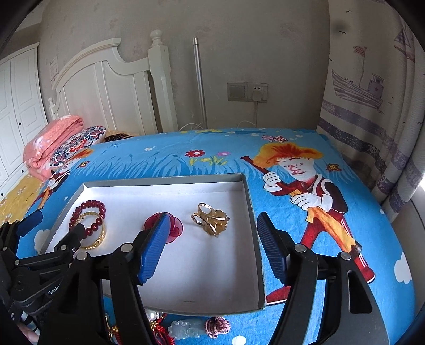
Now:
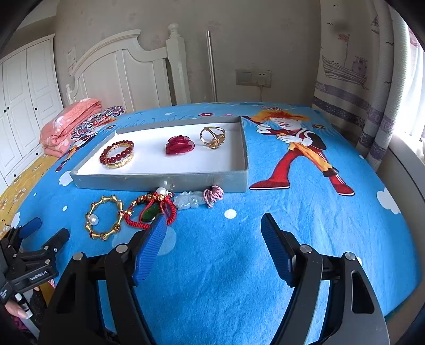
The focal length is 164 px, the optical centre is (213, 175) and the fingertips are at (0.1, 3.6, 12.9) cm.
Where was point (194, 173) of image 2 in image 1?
[191, 311]
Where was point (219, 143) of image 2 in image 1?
[217, 232]
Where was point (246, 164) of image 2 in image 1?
[260, 298]
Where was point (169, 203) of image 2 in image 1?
[163, 332]
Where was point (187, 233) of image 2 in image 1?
out of view
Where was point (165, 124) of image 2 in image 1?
[143, 182]
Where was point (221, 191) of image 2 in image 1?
[228, 325]
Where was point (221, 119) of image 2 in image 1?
[218, 175]
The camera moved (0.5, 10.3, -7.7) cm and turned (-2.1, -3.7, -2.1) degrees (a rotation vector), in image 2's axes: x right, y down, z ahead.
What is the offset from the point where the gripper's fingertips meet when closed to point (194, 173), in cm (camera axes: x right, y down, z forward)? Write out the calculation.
In image 1: (191, 311)
Lens distortion: too large to triangulate
Depth by eye ≈ 17.6 cm
Right of the camera = (x - centre x) × depth / focal length = (194 - 213) × 17.6 / 164 = -2.0 cm
Down from the camera = (y - centre y) × depth / focal length = (173 - 175) × 17.6 / 164 = -0.2 cm
Offset = (right, down, depth) - fingertips = (-2.0, -0.2, 17.6) - (0.1, 3.6, 12.9) = (-2.1, -3.8, 4.7) cm
Between the fingers? no
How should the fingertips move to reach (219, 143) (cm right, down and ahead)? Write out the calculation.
In image 1: (217, 232)
Lens distortion: small
Corrected for the turn = (217, 232) rotated by (2.1, 3.7, 2.1) degrees = (226, 226)
Shift in y = 226 - 143 = 83 px
Pixels from centre = 226 - 175 = 51 px
Depth = (focal length × move down - pixels from centre × move ahead) / shift = (164 × 10.3 - 51 × (-7.7)) / 83 = (1689.2 - (-392.7)) / 83 = 2081.9 / 83 = 25.1 cm
Right of the camera = (x - centre x) × depth / focal length = (219 - 213) × 25.1 / 164 = 0.9 cm
Down from the camera = (y - centre y) × depth / focal length = (143 - 175) × 25.1 / 164 = -4.9 cm
Offset = (right, down, depth) - fingertips = (0.9, -4.9, 25.1) - (0.1, 3.6, 12.9) = (0.8, -8.5, 12.2) cm
Between the fingers? no
